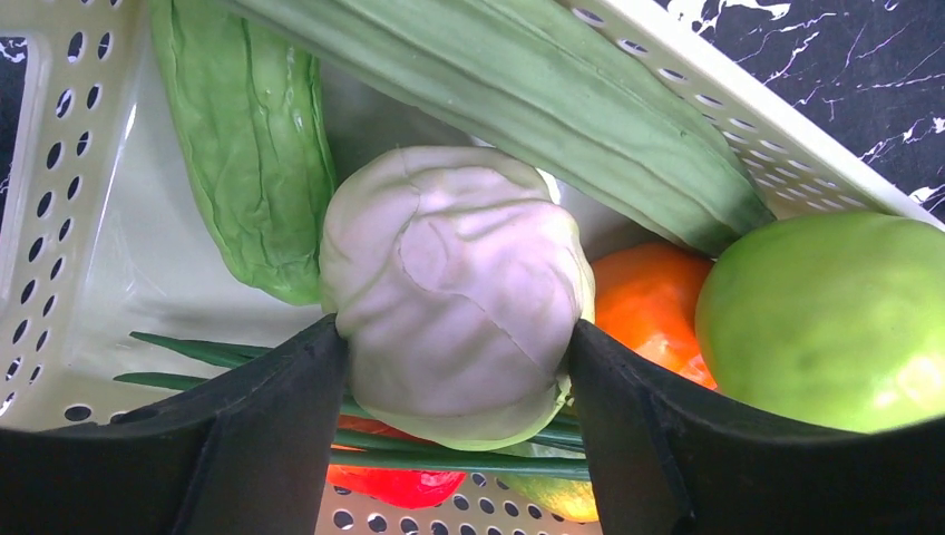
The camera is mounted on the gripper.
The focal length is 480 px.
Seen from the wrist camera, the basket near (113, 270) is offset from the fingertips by 130 millimeters left.
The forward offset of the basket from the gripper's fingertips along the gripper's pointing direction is 33 millimeters.
